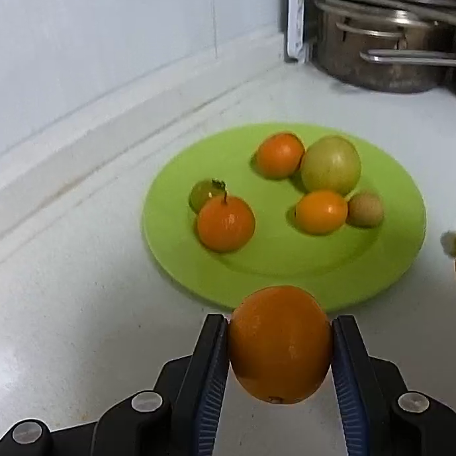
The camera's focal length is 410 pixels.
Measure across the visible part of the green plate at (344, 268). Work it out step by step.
Physical size ≈ 21.5 cm
Opposite edges: (143, 212), (425, 220)
Apparent size = √((425 - 143)² + (220 - 212)²) = 282 px
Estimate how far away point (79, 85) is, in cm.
33.0
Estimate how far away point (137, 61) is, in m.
0.374
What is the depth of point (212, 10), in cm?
42.5
